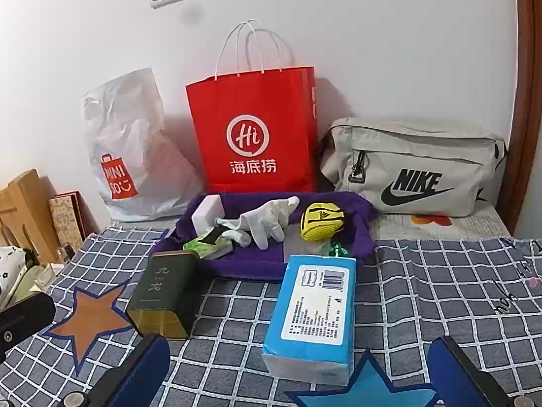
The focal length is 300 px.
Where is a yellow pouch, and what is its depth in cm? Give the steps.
Location: (321, 221)
Opposite edges: (299, 222), (344, 222)
Apparent span = 344 − 299 = 45 px
Physical span ≈ 7.6 cm
Distance from the camera = focal length × physical span ÷ apparent span = 300 × 7.6 ÷ 45 = 50.7 cm
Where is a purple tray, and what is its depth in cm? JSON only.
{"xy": [244, 269], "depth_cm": 44.0}
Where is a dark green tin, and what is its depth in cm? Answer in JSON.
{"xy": [163, 301], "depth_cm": 35.1}
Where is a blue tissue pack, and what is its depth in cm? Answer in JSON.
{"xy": [313, 315], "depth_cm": 32.7}
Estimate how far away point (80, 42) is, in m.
0.511
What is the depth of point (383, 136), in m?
0.521
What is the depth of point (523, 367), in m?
0.285
